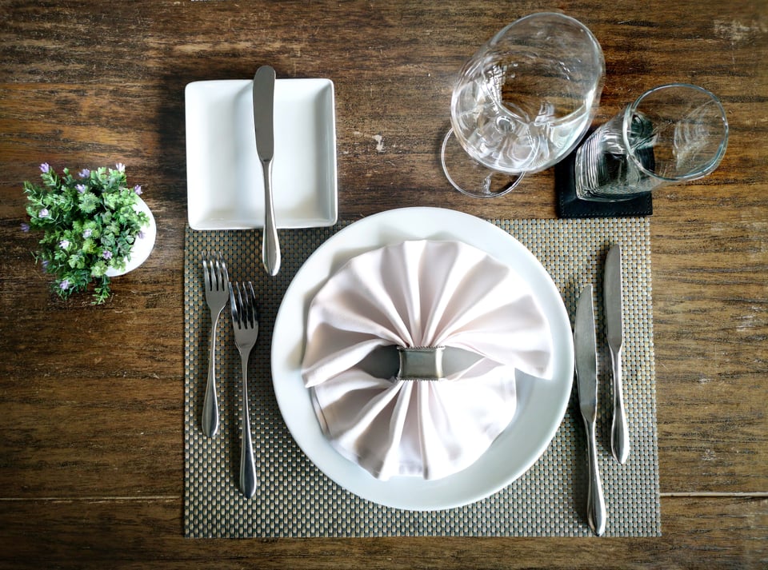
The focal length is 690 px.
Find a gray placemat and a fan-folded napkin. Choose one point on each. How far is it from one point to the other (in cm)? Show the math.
Gray placemat: at (357, 516), depth ≈ 66.8 cm
Fan-folded napkin: at (415, 320), depth ≈ 60.2 cm
Gap in the image plane ≈ 20.0 cm
Depth gap = 66.8 - 60.2 = 6.6 cm
Straight-line distance = √(gap in the image plane² + depth gap²) = √(20.0² + 6.6²) = 21.1 cm
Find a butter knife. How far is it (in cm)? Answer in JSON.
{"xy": [588, 402], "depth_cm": 64.4}
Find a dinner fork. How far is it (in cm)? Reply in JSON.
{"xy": [246, 345], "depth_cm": 65.9}
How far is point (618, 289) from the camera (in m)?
0.657
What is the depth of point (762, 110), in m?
0.680
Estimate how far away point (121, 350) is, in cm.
68.3
